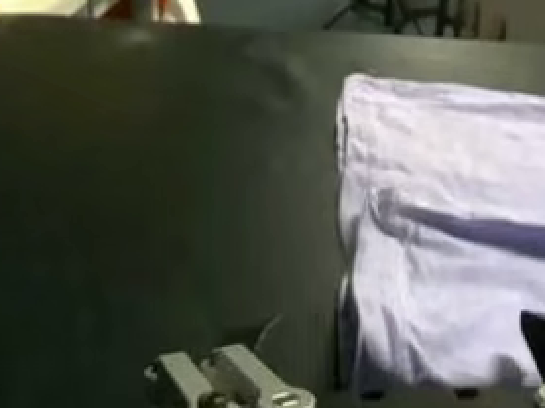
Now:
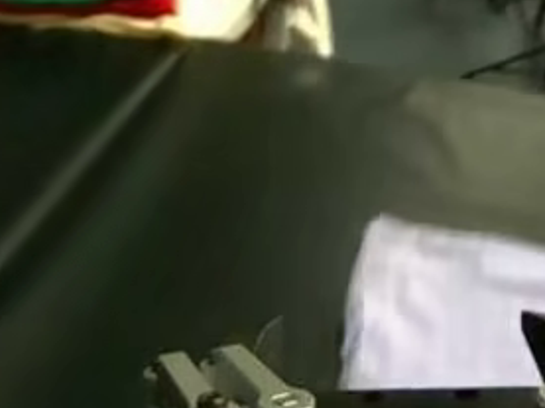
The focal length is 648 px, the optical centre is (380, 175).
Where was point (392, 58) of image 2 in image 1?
hidden
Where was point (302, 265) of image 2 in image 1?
[94, 196]
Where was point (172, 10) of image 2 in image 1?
out of view
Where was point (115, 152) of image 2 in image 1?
out of view
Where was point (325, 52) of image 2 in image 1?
hidden
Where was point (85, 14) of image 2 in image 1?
out of view
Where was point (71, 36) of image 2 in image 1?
out of view
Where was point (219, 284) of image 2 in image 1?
out of view
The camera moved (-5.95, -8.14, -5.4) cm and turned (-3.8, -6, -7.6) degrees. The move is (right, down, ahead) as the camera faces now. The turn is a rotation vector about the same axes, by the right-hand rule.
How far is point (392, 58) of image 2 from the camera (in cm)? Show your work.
In image 1: hidden, so can't triangulate
Estimated depth ≈ 266.0 cm
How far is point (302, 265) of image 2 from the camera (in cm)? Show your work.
In image 1: (94, 196)
Lens distortion: small
Without the rotation = (94, 196) rotated by (3.8, 6, 7.6) degrees = (174, 121)
Parallax in y = 121 - 265 = -144 px
Pixels from centre = 121 - 175 = -54 px
Depth = (focal length × move down - pixels from centre × move ahead) / parallax = (648 × (-8.14) - (-54) × (-5.4)) / (-144) = (-5274.72 - 291.6) / (-144) = -5566.32 / (-144) = 38.7 cm
